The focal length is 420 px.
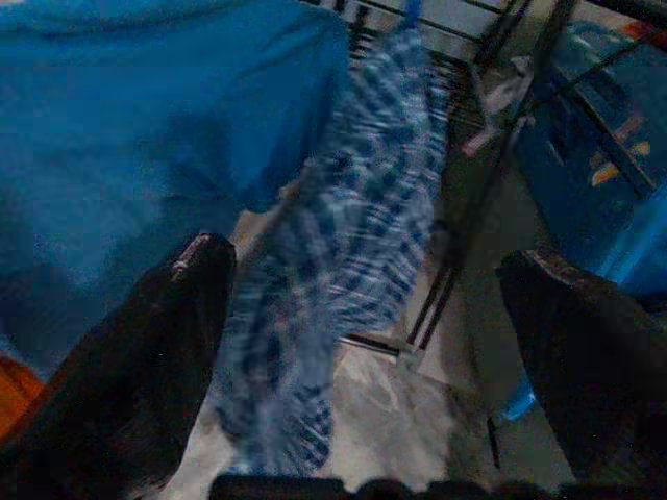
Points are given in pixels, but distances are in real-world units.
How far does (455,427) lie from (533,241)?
1.358 ft

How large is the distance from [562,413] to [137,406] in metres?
0.073

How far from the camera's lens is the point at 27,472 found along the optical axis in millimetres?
56

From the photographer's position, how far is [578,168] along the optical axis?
672 mm

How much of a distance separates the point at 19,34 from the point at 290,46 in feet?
0.623

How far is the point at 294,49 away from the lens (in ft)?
1.174

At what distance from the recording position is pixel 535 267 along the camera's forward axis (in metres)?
0.089

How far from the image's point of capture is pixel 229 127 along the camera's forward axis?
36.2 centimetres

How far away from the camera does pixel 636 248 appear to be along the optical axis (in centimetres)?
55.9

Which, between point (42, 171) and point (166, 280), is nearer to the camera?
point (166, 280)

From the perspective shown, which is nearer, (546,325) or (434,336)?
(546,325)

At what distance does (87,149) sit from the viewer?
11.83 inches

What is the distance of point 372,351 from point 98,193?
2.432 ft

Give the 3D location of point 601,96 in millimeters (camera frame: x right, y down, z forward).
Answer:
(417, -232, 657)

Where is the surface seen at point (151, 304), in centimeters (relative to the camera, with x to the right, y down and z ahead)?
(-2.9, 1.0, 6.8)

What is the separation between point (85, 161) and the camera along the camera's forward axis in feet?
1.001

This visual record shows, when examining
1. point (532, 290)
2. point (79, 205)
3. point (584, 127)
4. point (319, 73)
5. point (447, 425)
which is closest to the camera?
point (532, 290)

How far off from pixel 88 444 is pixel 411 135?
0.239m

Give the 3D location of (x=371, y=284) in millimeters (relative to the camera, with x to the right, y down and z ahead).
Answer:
(27, 28, 305)

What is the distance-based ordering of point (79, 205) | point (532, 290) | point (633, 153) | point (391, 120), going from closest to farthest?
point (532, 290), point (391, 120), point (79, 205), point (633, 153)

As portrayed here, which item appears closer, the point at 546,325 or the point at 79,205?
the point at 546,325

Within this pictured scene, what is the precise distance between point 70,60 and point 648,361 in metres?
0.316

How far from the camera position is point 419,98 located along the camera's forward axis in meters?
0.255
